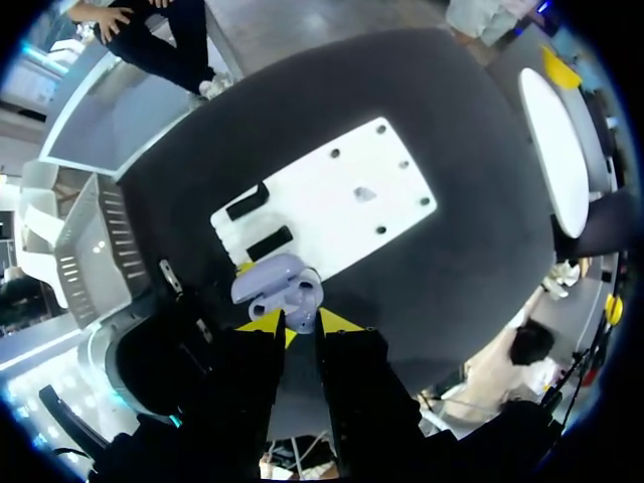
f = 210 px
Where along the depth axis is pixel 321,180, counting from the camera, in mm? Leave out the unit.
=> 277
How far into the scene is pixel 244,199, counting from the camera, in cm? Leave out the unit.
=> 25.9
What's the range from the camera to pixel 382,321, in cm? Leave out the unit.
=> 28.7
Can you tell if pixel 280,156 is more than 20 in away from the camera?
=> no
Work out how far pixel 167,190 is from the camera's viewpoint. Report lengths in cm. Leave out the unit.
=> 29.1
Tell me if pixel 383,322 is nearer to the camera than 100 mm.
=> no
